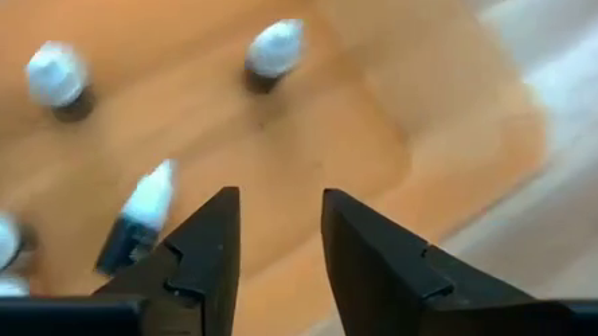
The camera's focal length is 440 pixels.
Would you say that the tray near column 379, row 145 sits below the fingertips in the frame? No.
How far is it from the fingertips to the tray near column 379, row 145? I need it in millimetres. About 115 mm.
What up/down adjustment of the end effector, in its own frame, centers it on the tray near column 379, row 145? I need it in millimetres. Down 21 mm.
